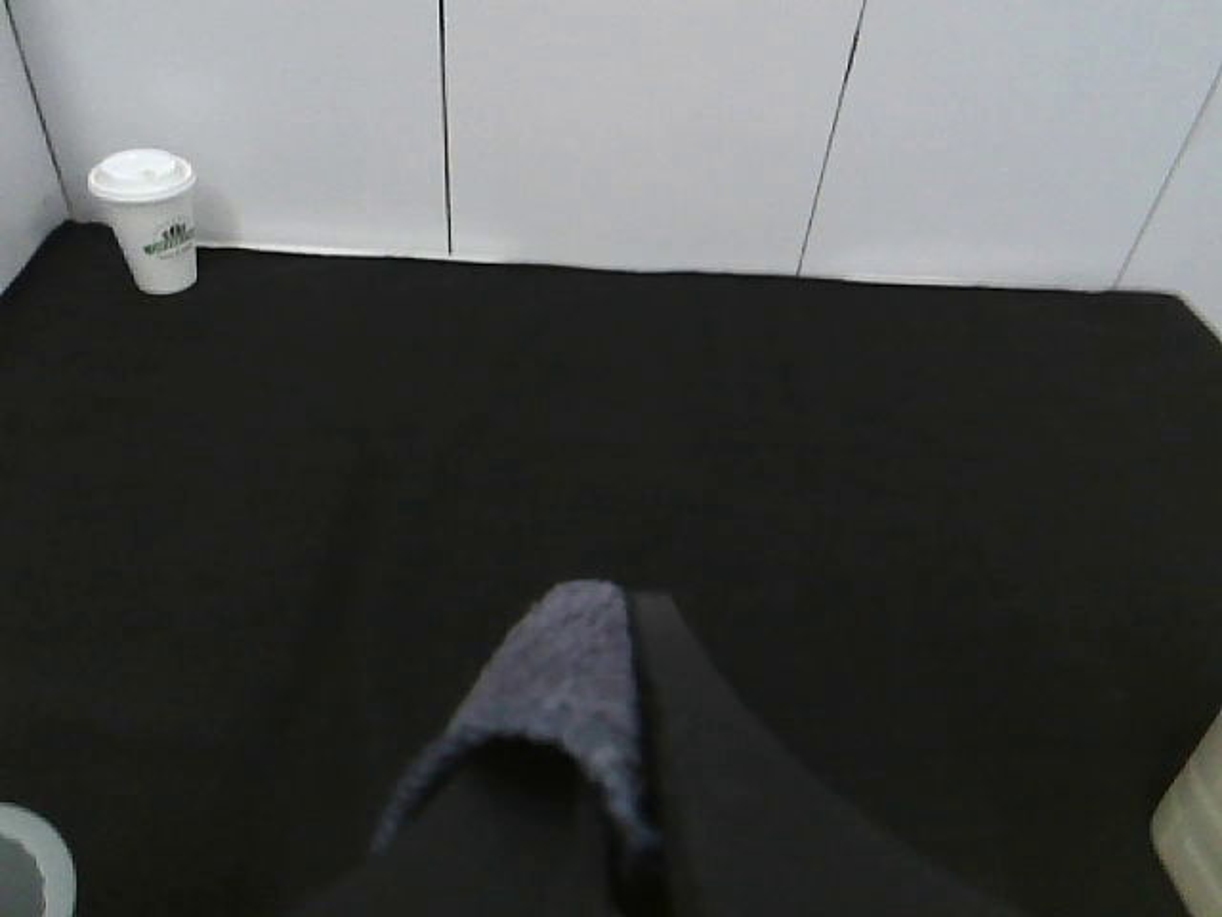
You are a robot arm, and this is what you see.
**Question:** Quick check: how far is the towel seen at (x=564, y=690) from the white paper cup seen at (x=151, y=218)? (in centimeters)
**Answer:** 94.7 centimeters.

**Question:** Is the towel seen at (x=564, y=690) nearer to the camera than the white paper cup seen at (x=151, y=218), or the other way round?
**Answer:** The towel.

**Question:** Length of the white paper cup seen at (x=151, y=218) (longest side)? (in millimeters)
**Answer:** 138 millimeters.

